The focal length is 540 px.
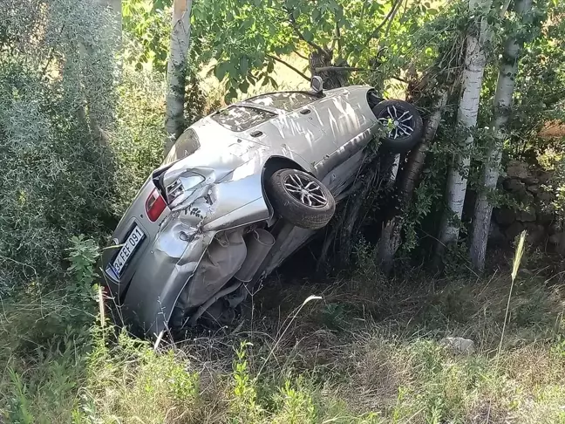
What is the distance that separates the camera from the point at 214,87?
6188mm

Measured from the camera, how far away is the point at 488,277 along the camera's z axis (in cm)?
522

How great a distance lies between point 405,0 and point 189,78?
280 centimetres

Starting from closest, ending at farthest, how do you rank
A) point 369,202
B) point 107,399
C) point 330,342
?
point 107,399, point 330,342, point 369,202

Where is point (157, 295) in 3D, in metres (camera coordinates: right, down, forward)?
(-0.84, 0.56, 3.61)

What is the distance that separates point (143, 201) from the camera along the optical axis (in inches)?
152

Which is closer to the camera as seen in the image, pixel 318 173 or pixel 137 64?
pixel 318 173

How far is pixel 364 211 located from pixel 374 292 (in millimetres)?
850

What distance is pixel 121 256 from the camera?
3.85 metres

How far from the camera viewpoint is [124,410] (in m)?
2.96

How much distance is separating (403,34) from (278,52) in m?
1.39

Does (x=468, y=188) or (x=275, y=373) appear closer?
(x=275, y=373)

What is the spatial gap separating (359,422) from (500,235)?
12.5 ft

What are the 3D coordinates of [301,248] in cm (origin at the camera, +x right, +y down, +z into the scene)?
(17, 32, 477)

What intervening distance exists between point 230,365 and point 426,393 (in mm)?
1259

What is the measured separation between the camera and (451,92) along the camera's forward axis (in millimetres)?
4926

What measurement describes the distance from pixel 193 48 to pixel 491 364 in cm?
432

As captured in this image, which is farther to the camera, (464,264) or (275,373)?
(464,264)

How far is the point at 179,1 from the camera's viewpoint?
491 centimetres

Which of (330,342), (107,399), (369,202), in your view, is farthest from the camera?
(369,202)

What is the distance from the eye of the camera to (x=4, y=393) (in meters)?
3.07

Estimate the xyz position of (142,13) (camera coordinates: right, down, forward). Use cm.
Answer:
(-169, -240, 648)

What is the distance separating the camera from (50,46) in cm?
434
